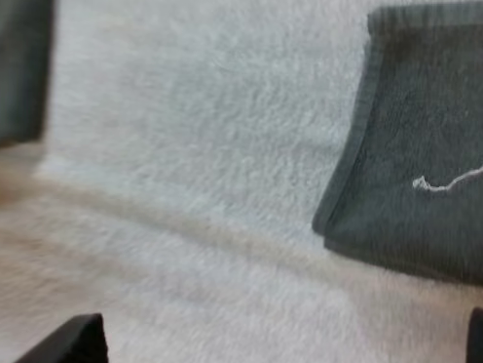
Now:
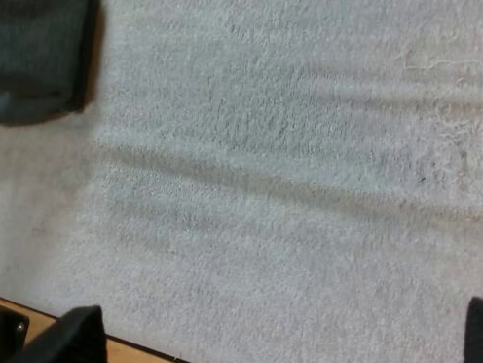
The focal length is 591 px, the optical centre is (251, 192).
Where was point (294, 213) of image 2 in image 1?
[311, 293]
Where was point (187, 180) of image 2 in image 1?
[175, 238]
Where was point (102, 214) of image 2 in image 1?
[72, 270]
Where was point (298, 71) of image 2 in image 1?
[309, 115]
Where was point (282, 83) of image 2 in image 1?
[290, 128]
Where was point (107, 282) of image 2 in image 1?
hidden
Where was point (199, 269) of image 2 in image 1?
[194, 350]
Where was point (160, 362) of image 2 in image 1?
out of view
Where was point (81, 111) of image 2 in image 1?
[36, 140]
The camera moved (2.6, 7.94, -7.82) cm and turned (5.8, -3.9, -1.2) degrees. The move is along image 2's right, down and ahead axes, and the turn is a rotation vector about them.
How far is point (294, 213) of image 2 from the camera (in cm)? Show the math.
Same point in image 1: (311, 293)
Lens distortion: small
Corrected for the turn = (311, 293) rotated by (-5.8, 3.9, 1.2) degrees = (351, 359)
Disparity in y = 359 - 213 = 146 px
Pixels from centre = 359 - 192 = 167 px
Depth = (focal length * move down - pixels from centre * move ahead) / disparity = (591 * 7.94 - 167 * (-7.82)) / 146 = (4692.54 - (-1305.94)) / 146 = 5998.48 / 146 = 41.1 cm
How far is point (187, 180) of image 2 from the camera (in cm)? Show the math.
Same point in image 1: (175, 238)
Lens distortion: small
Corrected for the turn = (175, 238) rotated by (-5.8, 3.9, 1.2) degrees = (213, 297)
Disparity in y = 297 - 180 = 117 px
Pixels from centre = 297 - 192 = 105 px
Depth = (focal length * move down - pixels from centre * move ahead) / disparity = (591 * 7.94 - 105 * (-7.82)) / 117 = (4692.54 - (-821.1)) / 117 = 5513.64 / 117 = 47.1 cm
